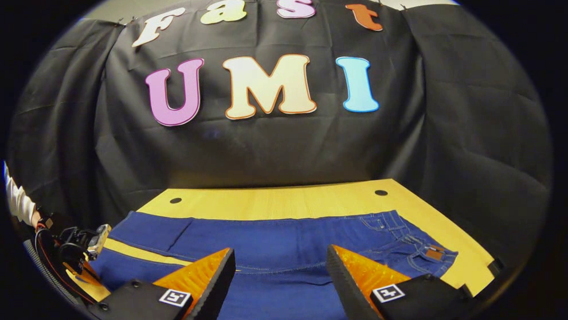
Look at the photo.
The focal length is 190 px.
[INFO] the point at (211, 217) depth (from camera): 54.9 cm.
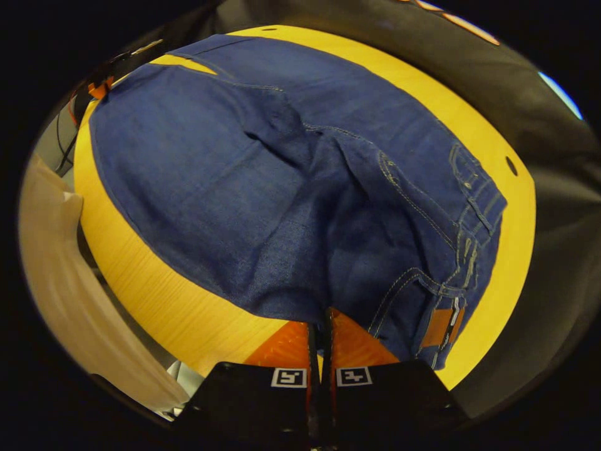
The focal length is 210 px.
[INFO] the point at (210, 193) depth (from camera): 16.4 cm.
